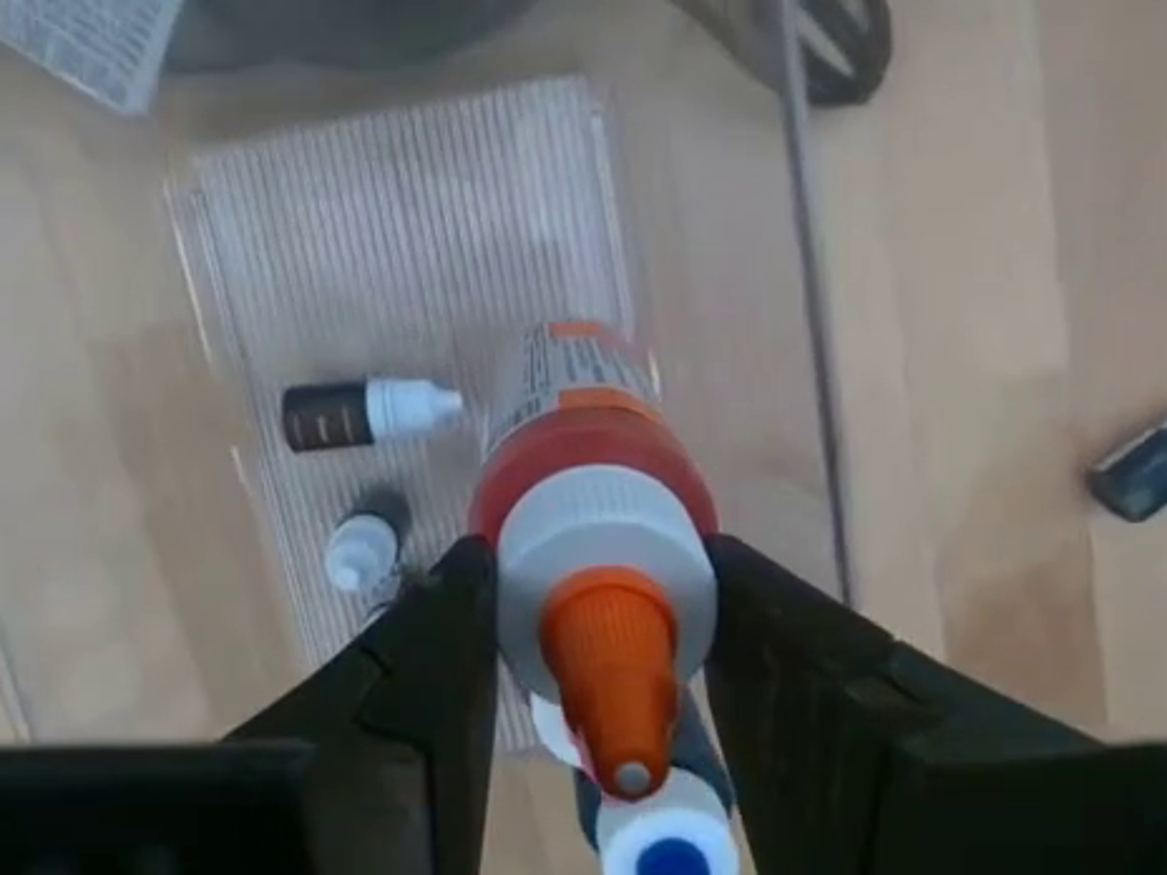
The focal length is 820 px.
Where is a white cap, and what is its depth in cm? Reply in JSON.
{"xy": [360, 551], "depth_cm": 20.9}
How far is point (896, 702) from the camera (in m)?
0.063
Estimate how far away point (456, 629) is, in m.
0.077
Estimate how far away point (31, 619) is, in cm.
25.6
